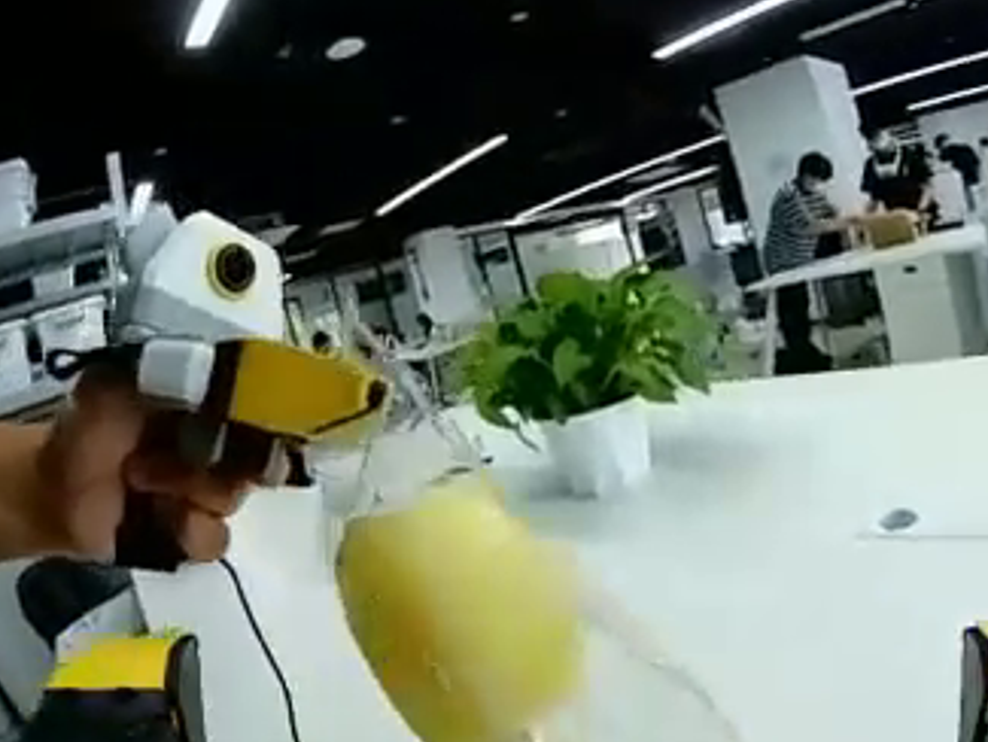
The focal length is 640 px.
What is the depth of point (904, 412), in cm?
84.6
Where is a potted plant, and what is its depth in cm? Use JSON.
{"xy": [573, 363], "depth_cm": 79.1}
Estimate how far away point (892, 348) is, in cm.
304.8
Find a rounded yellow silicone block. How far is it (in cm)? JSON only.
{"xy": [460, 600], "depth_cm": 14.0}
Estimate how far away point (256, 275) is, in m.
0.267
